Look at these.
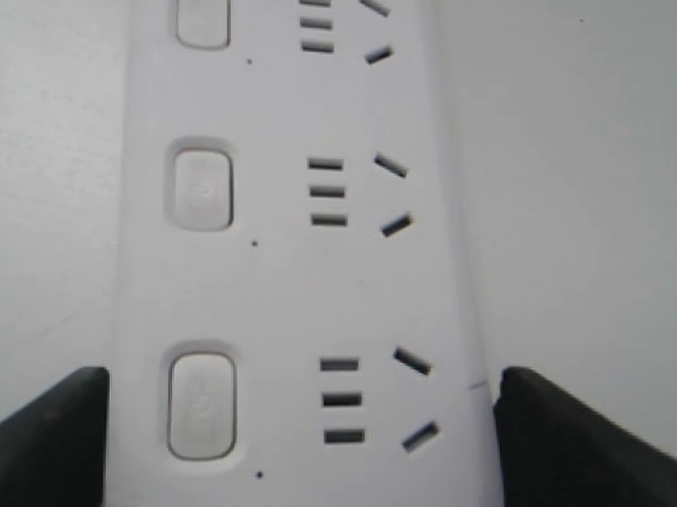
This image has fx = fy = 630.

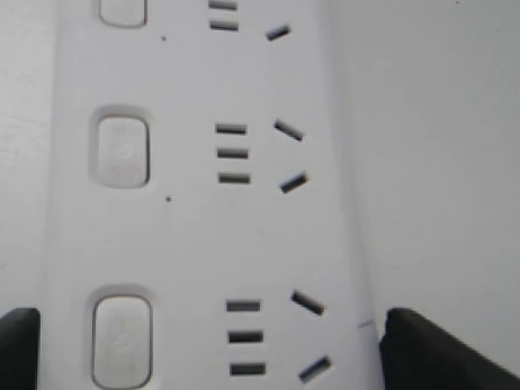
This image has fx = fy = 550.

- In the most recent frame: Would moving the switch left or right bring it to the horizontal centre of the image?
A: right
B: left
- A
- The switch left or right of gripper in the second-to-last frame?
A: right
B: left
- B
